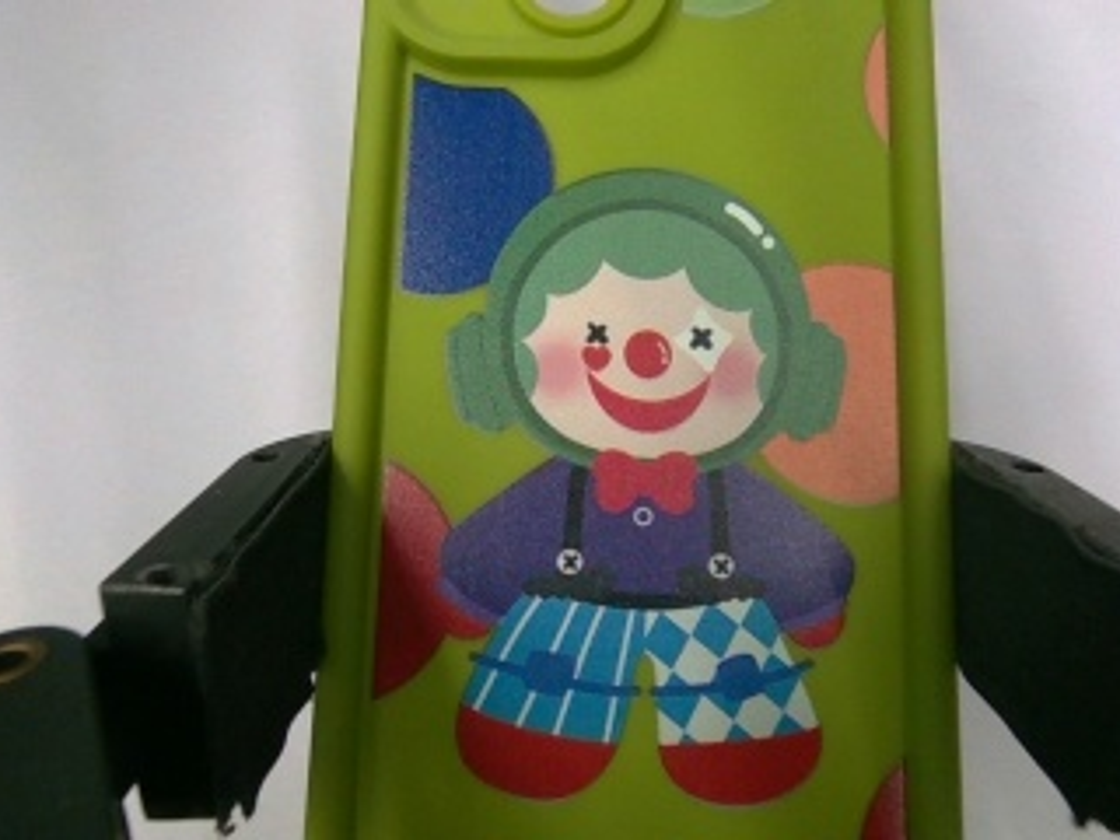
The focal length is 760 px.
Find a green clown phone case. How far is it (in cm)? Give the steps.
Position in the image: (642, 656)
Edge pixels: (337, 420), (943, 420)
Apparent size = 943 - 337 = 606 px
Real size: about 6.5 cm
Depth = focal length * real size / apparent size = 760 * 6.5 / 606 = 8.2 cm
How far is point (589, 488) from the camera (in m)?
0.08
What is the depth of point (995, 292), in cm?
17.1
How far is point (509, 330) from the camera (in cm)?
8.3
